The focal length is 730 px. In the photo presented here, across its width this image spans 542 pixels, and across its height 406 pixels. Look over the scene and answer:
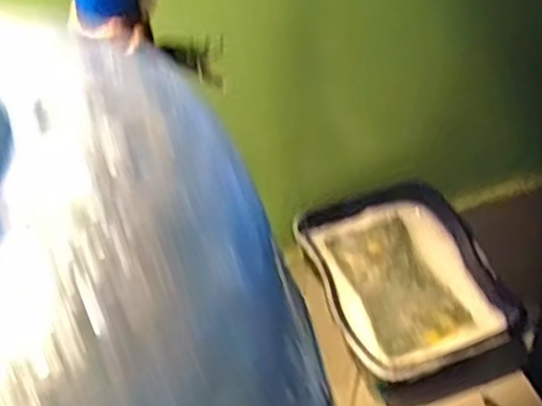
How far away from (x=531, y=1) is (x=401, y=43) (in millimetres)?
180

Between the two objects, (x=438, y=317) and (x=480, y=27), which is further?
(x=480, y=27)

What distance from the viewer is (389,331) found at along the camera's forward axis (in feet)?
2.204

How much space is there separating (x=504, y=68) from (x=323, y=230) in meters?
0.429

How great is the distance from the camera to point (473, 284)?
2.333ft

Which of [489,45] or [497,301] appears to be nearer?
[497,301]

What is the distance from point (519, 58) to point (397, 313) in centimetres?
47.0

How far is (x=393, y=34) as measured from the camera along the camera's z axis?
3.335 ft

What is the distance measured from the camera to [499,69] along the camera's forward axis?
1016 millimetres

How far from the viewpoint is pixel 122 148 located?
18.3 cm

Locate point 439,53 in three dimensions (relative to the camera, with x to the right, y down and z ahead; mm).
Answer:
(234, -208, 1018)

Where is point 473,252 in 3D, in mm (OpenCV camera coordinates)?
(198, 49, 713)

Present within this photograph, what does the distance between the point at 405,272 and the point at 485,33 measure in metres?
0.446

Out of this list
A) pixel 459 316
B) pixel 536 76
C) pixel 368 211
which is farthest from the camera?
pixel 536 76

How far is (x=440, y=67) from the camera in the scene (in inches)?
40.80

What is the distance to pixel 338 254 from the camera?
732 mm

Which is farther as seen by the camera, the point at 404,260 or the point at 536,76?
the point at 536,76

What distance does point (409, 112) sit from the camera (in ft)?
3.437

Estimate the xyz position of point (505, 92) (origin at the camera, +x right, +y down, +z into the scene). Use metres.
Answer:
(0.327, -0.155, 1.019)

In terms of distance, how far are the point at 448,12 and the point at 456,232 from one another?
1.391ft

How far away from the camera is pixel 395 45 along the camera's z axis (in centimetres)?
102.6

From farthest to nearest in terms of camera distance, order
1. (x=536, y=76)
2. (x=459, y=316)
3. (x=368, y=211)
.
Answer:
(x=536, y=76), (x=368, y=211), (x=459, y=316)

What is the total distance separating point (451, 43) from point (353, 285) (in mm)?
483
